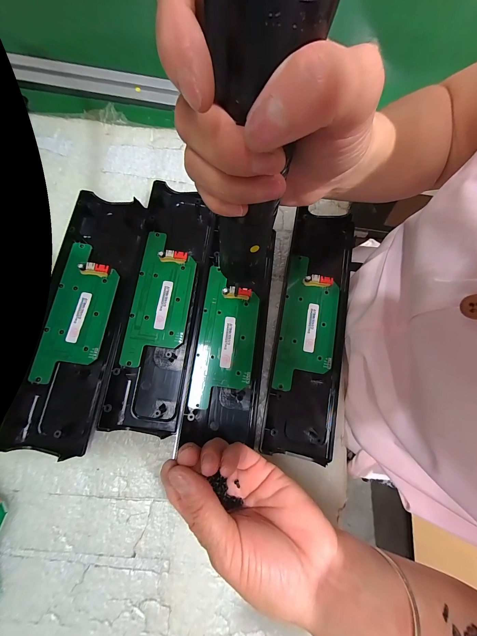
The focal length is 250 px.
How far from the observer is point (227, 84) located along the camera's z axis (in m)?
0.13

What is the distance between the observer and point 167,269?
0.26 metres

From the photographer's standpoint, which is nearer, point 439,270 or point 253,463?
point 439,270

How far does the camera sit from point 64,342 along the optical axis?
23.6 cm

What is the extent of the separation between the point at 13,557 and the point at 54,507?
0.147 feet

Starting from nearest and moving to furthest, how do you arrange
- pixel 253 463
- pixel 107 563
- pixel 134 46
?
pixel 253 463
pixel 107 563
pixel 134 46

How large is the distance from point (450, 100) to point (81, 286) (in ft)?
1.21

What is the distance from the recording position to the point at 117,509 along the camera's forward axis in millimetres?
217

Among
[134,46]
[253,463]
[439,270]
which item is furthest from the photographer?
[134,46]

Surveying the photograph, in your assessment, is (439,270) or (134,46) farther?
(134,46)

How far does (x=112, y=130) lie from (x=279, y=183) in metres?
0.30

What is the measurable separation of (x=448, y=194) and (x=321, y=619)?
0.25 m

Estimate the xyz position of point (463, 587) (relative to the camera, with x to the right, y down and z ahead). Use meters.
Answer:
(0.175, 0.209, 0.196)

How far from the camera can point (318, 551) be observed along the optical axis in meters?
0.15

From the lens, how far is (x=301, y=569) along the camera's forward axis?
0.14 m

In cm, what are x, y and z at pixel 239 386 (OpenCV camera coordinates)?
(0.0, 6.4, 23.5)

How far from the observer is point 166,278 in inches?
10.06

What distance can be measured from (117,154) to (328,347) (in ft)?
1.05

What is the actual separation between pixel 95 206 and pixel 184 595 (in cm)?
36.9

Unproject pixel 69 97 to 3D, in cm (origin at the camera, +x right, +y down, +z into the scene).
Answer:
(-21.1, -27.4, 31.6)

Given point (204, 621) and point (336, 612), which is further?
point (204, 621)

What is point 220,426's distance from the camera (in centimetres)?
23.5

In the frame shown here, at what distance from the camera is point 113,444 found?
229 millimetres
